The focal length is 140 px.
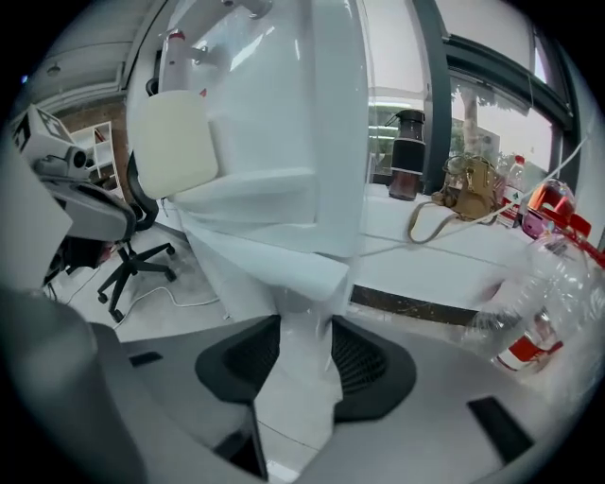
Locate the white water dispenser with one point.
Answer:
[284,113]

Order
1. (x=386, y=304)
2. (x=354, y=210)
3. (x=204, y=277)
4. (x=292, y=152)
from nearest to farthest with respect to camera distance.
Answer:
(x=354, y=210)
(x=292, y=152)
(x=386, y=304)
(x=204, y=277)

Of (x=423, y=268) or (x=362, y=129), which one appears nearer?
(x=362, y=129)

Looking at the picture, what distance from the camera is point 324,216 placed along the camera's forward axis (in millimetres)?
93

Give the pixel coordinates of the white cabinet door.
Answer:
[307,363]

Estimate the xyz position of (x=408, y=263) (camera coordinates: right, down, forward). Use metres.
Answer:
(0.301, 0.050, 0.355)

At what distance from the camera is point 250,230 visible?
0.130 metres

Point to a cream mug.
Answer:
(173,141)

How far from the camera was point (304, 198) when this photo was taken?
88mm

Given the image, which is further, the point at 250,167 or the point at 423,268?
the point at 423,268

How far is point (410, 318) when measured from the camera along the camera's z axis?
16.66 inches

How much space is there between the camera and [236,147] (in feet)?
0.405

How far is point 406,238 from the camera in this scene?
331 mm

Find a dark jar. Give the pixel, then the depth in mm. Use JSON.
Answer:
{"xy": [407, 156], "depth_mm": 311}

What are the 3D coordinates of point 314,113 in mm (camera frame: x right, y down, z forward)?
(6, -75, 64)

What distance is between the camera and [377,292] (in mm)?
449

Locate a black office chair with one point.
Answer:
(132, 254)

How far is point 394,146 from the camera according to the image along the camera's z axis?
314 mm

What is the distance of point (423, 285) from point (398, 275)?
0.311ft

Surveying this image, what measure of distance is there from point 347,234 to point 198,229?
0.192 meters

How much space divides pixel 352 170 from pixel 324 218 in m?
0.035
